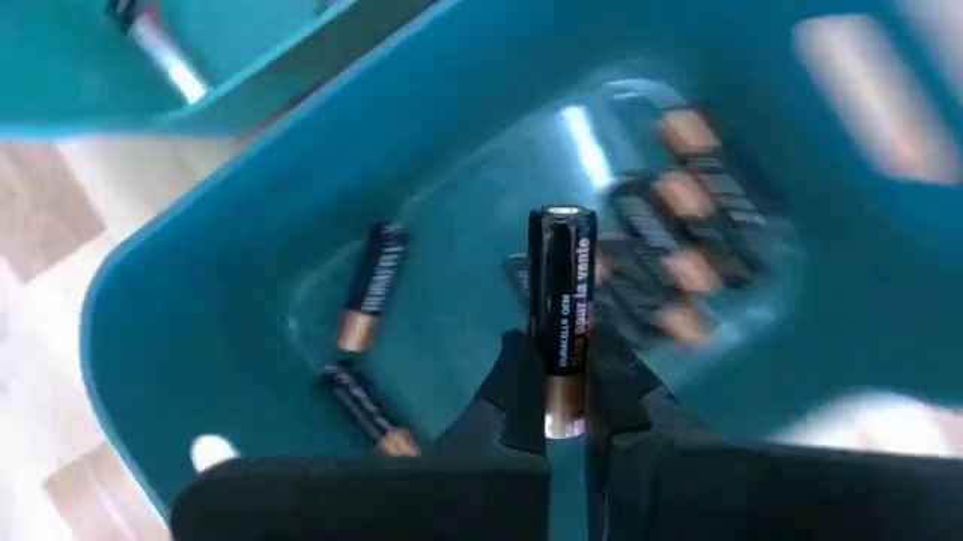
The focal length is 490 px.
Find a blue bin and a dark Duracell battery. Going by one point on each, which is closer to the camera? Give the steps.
Blue bin: at (437, 143), depth: about 16.1 cm
Dark Duracell battery: at (563, 224), depth: about 9.0 cm
Depths: 9.0 < 16.1
Closer to the camera: dark Duracell battery
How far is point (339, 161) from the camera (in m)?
0.133
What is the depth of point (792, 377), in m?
0.150
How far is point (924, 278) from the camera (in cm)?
12.7
